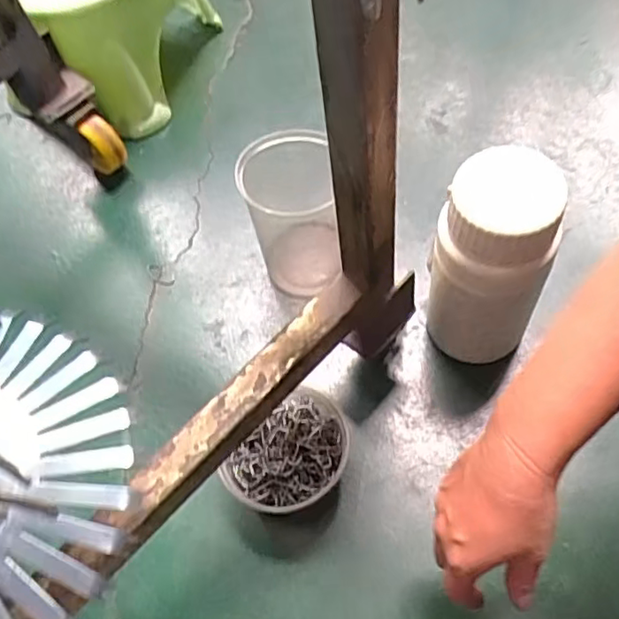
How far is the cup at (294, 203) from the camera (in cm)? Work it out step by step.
Edges: (278, 131), (296, 298)
Real size ~ 16.9 cm
Size in pixels = sqrt((296 - 278)**2 + (298 - 131)**2) = 168 px
Focal length ~ 610 px
Distance from the camera = focal length * real size / size in pixels = 610 * 16.9 / 168 = 61.4 cm
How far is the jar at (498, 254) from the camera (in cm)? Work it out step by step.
Edges: (522, 145), (459, 361)
Real size ~ 19.7 cm
Size in pixels = sqrt((522 - 459)**2 + (361 - 145)**2) = 225 px
Distance from the camera = focal length * real size / size in pixels = 610 * 19.7 / 225 = 53.4 cm
